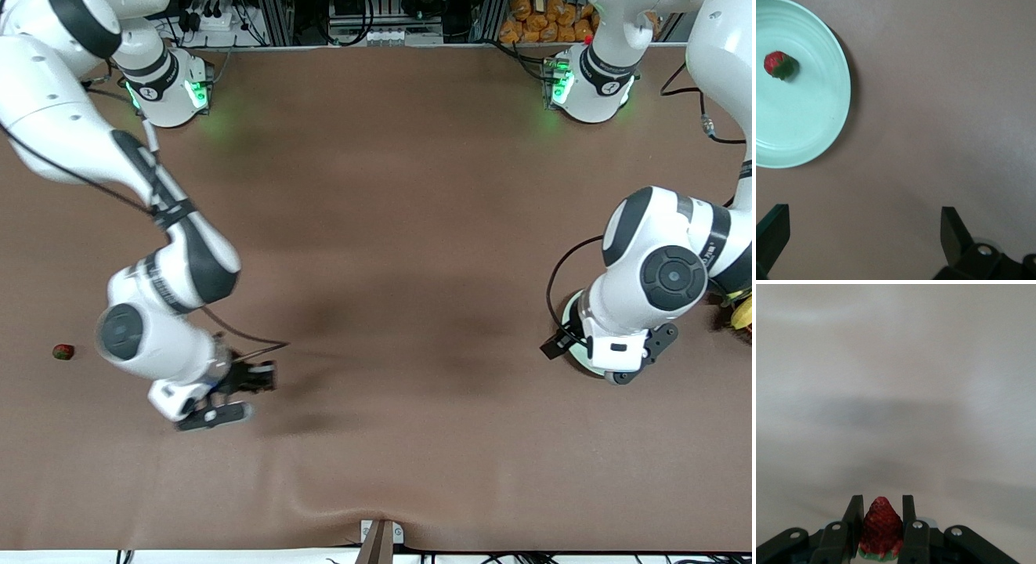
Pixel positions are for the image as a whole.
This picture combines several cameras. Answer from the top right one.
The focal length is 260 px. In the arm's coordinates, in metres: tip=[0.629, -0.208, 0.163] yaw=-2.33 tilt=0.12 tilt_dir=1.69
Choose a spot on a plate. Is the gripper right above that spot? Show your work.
Plate: pixel (766, 117)
Going straight down, the gripper lands at: (883, 150)
Offset right in the picture: about -0.147 m
Offset up in the picture: about 0.043 m
Picture right, in the arm's axes = (cos(yaw), sin(yaw)) = (cos(-2.33), sin(-2.33)) = (-0.688, -0.725)
Picture up, in the arm's axes = (-sin(yaw), cos(yaw)) = (0.725, -0.688)
Move = offset right * picture right + offset up * picture up = -0.147 * (-0.688, -0.725) + 0.043 * (0.725, -0.688) = (0.132, 0.077) m
New position = tip + move = (0.629, -0.208) + (0.132, 0.077) = (0.761, -0.131) m
Length of the move = sqrt(0.132^2 + 0.077^2) = 0.153 m
Lined up (within 0.02 m)? 0.153 >= 0.02, so no
